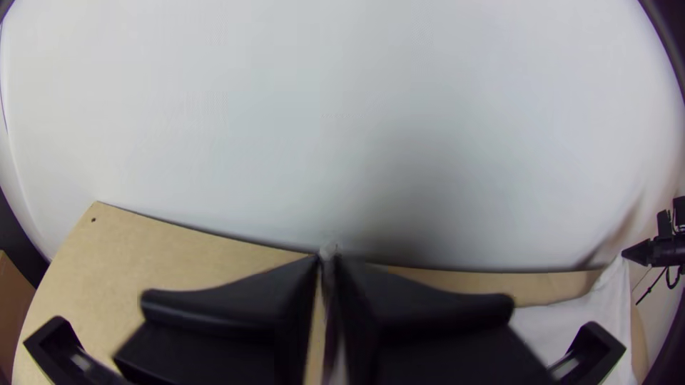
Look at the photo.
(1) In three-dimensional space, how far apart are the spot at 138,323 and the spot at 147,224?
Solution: 10.4 cm.
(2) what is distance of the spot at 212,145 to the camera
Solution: 16.7 cm.
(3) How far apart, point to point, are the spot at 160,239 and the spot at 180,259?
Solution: 3.3 cm.
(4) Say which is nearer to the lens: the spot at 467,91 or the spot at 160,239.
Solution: The spot at 467,91.
